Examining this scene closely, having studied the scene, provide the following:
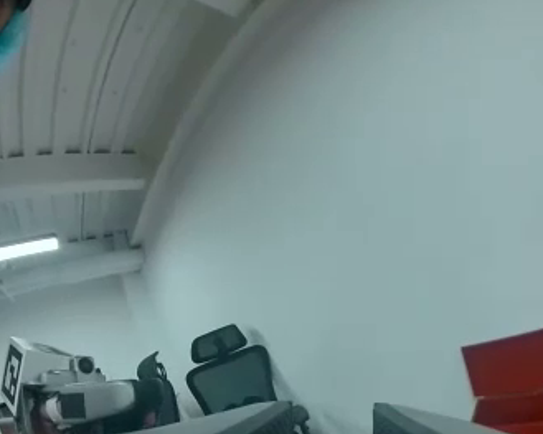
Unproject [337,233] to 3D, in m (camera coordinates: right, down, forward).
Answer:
(0.210, 0.048, 0.791)

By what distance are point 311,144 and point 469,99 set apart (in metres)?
0.514

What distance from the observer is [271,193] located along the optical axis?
1037mm

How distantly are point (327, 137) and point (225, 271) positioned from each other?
0.823m

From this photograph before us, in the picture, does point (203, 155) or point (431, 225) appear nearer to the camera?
point (431, 225)

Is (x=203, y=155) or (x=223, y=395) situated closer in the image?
(x=223, y=395)

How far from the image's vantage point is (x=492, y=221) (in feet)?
1.489

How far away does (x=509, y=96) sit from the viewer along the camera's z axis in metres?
0.439

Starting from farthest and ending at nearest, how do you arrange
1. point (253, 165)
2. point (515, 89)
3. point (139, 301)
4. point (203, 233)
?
point (139, 301) > point (203, 233) > point (253, 165) > point (515, 89)

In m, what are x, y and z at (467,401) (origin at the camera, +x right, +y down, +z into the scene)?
(0.521, 0.480, 0.408)

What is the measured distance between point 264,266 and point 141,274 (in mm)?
2226

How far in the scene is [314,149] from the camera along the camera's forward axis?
883 millimetres

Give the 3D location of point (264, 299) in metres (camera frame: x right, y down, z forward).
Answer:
(-0.038, 0.352, 1.057)

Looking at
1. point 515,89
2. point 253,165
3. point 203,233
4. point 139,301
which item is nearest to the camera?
point 515,89

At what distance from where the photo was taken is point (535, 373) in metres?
0.294

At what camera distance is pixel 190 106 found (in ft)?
4.760

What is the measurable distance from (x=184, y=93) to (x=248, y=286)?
1.202m

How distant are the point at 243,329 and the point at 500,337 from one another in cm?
110.4

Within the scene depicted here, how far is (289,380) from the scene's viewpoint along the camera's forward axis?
93.8 centimetres

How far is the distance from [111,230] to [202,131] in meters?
1.893

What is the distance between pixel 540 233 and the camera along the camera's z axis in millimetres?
366

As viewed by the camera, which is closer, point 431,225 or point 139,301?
point 431,225

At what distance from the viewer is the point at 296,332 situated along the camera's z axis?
3.005 ft
